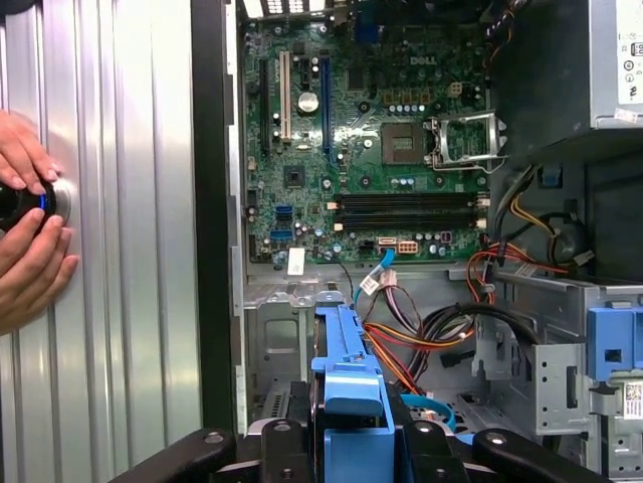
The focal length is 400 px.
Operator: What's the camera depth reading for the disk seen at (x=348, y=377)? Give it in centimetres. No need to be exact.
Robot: 12
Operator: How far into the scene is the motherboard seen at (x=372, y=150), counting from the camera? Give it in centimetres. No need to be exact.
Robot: 40
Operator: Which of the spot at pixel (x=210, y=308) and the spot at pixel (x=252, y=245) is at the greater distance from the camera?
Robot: spot at pixel (x=252, y=245)
